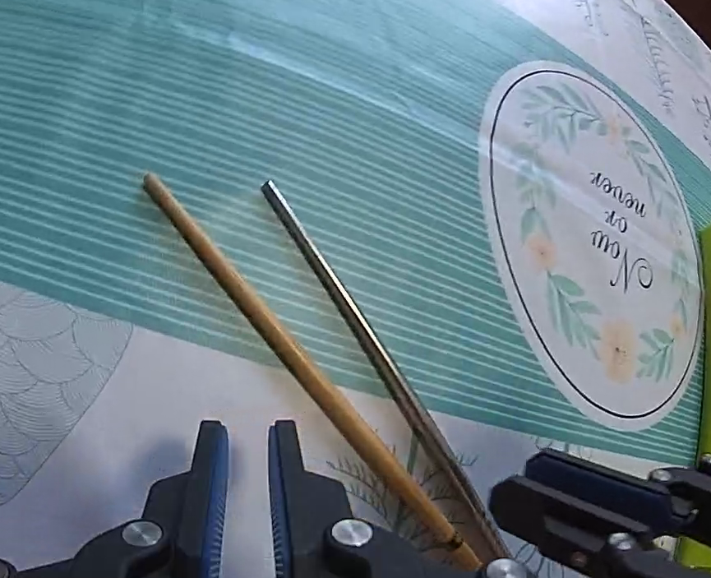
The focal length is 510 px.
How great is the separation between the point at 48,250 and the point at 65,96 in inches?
2.27

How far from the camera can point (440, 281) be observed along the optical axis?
191 millimetres

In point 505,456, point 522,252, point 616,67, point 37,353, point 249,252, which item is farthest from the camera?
point 616,67

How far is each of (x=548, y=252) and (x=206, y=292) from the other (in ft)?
0.50

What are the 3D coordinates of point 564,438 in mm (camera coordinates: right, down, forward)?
(94, 63, 203)

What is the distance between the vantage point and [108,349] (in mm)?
137

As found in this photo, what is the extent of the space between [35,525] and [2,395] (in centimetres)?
4.1

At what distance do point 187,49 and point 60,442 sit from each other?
5.79 inches

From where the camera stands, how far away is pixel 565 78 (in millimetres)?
265

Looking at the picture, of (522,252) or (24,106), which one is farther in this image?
(522,252)

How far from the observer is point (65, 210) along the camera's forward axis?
14.0 centimetres

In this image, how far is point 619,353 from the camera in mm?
230

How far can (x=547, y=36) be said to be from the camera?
27.0cm

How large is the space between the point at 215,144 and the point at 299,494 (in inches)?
4.85

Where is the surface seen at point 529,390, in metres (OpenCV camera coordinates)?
(0.074, 0.041, 0.199)

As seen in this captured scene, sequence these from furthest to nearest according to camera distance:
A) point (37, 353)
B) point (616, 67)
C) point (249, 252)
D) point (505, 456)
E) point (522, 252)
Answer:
point (616, 67), point (522, 252), point (505, 456), point (249, 252), point (37, 353)

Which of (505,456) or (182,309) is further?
(505,456)

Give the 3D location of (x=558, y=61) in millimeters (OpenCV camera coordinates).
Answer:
(128, -134, 267)

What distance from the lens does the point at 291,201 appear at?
17.3 centimetres

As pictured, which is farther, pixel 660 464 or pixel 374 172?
pixel 660 464

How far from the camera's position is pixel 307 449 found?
0.512ft

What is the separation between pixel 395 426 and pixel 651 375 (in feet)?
0.54

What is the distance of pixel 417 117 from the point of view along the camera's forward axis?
0.21 metres
